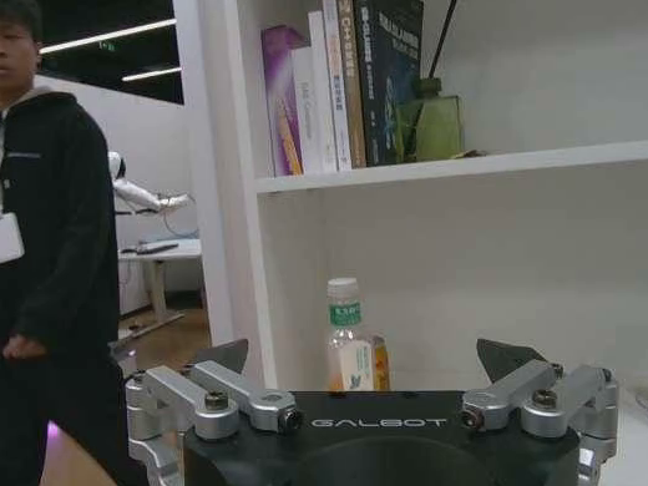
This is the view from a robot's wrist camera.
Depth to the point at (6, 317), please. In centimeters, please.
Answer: 114.6
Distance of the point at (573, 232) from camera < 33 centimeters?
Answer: no
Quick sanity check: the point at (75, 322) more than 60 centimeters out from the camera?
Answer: yes
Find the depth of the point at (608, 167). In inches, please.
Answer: 27.6
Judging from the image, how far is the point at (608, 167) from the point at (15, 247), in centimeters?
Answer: 117.6
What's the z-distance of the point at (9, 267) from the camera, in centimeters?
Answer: 111.8
